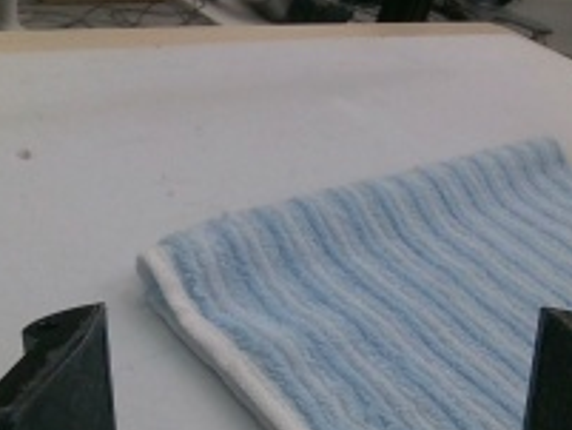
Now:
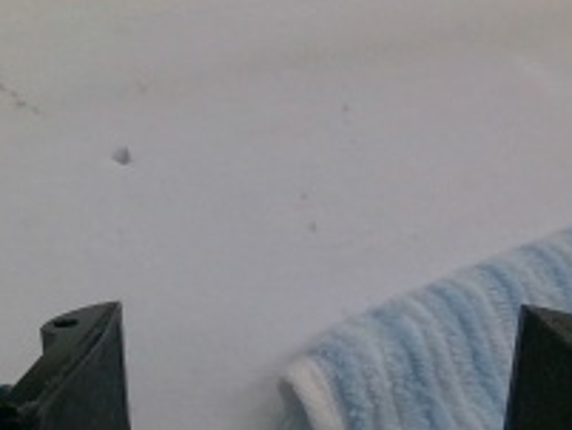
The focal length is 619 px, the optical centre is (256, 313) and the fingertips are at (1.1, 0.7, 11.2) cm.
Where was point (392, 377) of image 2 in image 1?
[216, 255]
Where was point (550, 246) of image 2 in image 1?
[342, 189]
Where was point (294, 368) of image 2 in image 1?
[147, 251]
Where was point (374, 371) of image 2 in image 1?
[202, 250]
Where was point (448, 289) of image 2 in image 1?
[258, 205]
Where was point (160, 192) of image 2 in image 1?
[54, 174]
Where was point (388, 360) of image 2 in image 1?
[213, 244]
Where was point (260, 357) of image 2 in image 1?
[125, 256]
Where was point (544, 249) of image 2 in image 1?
[332, 187]
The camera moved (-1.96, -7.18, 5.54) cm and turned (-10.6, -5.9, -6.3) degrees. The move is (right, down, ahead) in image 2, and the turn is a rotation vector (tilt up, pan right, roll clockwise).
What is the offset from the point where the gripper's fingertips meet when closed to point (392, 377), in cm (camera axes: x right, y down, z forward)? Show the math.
Match in image 1: (216, 255)
Lens distortion: small
Without the rotation = (216, 255) rotated by (10.6, 5.9, 6.3) degrees = (293, 136)
Shift in y = 136 - 377 = -241 px
Pixels from centre = 136 - 313 = -177 px
Depth = (focal length * move down - pixels from centre * move ahead) / shift = (619 * (-7.18) - (-177) * 5.54) / (-241) = (-4444.42 - (-980.58)) / (-241) = -3463.84 / (-241) = 14.4 cm
Right of the camera = (x - centre x) * depth / focal length = (392 - 256) * 14.4 / 619 = 3.2 cm
Down from the camera = (y - centre y) * depth / focal length = (377 - 313) * 14.4 / 619 = 1.5 cm
From the fingertips = (right, down, depth) - fingertips = (3.2, 1.5, 14.4) - (1.1, 0.7, 11.2) = (2.1, 0.8, 3.2) cm
Between the fingers? no
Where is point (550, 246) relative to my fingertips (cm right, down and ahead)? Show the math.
Match in image 1: (342, 189)
Lens distortion: small
Without the rotation = (342, 189) rotated by (10.6, 5.9, 6.3) degrees = (436, 75)
Shift in y = 75 - 246 = -171 px
Pixels from centre = 75 - 313 = -238 px
Depth = (focal length * move down - pixels from centre * move ahead) / shift = (619 * (-7.18) - (-238) * 5.54) / (-171) = (-4444.42 - (-1318.52)) / (-171) = -3125.9 / (-171) = 18.3 cm
Right of the camera = (x - centre x) * depth / focal length = (550 - 256) * 18.3 / 619 = 8.7 cm
Down from the camera = (y - centre y) * depth / focal length = (246 - 313) * 18.3 / 619 = -2.0 cm
From the fingertips = (right, down, depth) - fingertips = (8.7, -2.0, 18.3) - (1.1, 0.7, 11.2) = (7.6, -2.7, 7.1) cm
Between the fingers? no
